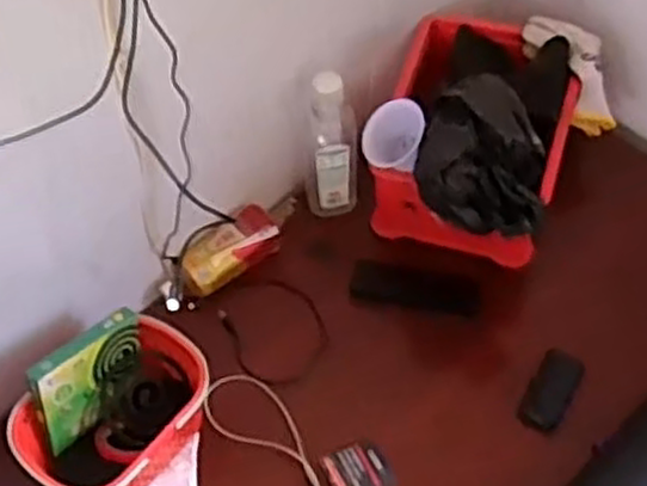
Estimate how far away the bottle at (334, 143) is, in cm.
119.6
